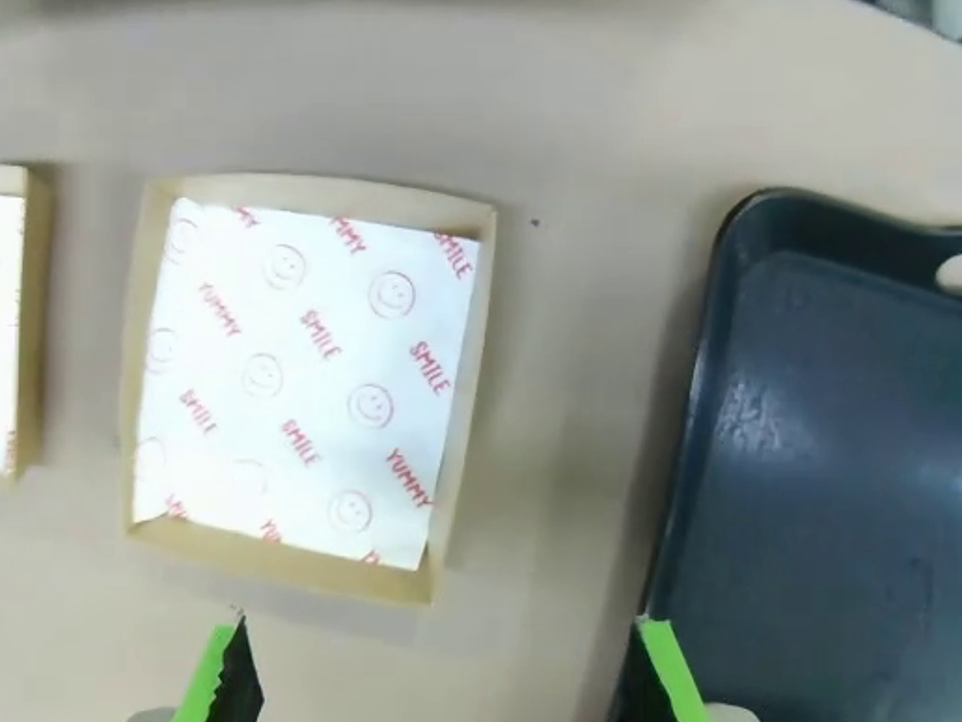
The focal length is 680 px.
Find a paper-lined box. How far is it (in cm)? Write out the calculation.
Pixel: (304, 381)
Opposite edges: (269, 577), (326, 178)
Apparent span = √((326 - 269)² + (577 - 178)²) = 403 px
Physical span ≈ 15.7 cm
Distance = focal length × physical span / apparent span = 680 × 15.7 / 403 = 26.5 cm
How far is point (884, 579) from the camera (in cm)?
23.8
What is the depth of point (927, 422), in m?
0.22
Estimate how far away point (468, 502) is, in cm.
26.3
